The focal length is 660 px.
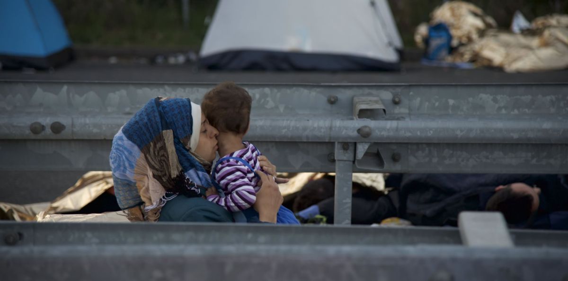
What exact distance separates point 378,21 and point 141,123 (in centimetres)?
753

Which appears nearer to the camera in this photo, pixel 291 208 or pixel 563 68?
pixel 291 208

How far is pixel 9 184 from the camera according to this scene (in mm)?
6457

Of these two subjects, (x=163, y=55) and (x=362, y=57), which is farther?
(x=163, y=55)

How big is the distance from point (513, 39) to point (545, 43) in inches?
31.2

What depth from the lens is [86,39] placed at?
14898 millimetres

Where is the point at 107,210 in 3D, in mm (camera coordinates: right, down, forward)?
(-1163, 464, 4312)

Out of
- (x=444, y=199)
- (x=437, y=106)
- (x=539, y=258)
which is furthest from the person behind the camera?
(x=444, y=199)

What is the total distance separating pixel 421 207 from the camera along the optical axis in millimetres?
4527

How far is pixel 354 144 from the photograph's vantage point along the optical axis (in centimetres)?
332

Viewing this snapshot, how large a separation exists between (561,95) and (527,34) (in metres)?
8.15

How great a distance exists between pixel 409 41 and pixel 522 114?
1094 cm

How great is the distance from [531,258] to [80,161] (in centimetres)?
260

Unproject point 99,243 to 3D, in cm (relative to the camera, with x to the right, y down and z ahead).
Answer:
(-49, 27, 173)

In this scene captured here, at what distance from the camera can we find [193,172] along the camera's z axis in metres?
2.86

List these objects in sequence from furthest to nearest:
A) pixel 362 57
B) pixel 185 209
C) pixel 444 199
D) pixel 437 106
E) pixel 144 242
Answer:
pixel 362 57
pixel 444 199
pixel 437 106
pixel 185 209
pixel 144 242

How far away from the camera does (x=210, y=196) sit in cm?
292

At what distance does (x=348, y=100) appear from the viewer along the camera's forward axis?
3.92 m

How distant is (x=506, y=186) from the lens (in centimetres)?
436

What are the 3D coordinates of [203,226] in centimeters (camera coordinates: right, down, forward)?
(-21, 22, 170)

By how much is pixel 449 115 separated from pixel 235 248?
2.62m

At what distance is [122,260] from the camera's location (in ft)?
4.74
